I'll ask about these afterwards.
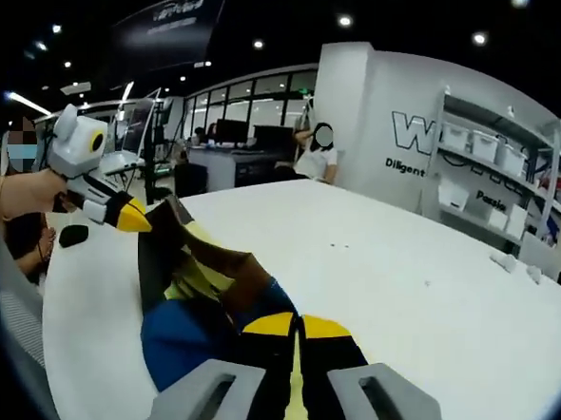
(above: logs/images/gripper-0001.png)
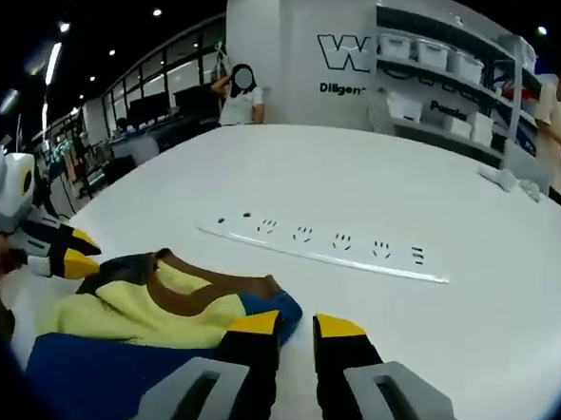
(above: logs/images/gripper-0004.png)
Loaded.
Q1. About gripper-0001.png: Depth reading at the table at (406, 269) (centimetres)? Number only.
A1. 35.3

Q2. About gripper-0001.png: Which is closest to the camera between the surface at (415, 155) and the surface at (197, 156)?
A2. surface at (415, 155)

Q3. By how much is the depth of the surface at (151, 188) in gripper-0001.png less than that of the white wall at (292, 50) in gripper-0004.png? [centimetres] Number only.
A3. 105.2

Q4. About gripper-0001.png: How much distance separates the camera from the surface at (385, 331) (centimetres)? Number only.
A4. 20.7

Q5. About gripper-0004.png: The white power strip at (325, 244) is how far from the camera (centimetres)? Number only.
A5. 19.5

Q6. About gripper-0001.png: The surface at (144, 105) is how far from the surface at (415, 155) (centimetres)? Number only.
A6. 257.1

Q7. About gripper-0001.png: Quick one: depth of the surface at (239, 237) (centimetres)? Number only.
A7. 41.9

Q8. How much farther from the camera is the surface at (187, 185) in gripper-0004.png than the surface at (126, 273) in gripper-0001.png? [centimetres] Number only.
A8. 8.9

